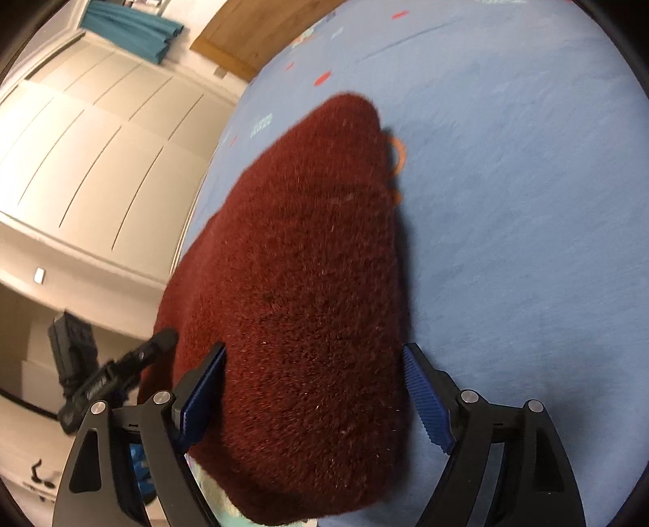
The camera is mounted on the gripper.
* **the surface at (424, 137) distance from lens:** 6 in
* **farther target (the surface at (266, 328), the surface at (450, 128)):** The surface at (450, 128)
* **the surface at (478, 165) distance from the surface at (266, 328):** 6 in
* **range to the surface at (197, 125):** 47 in
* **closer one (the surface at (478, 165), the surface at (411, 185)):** The surface at (478, 165)
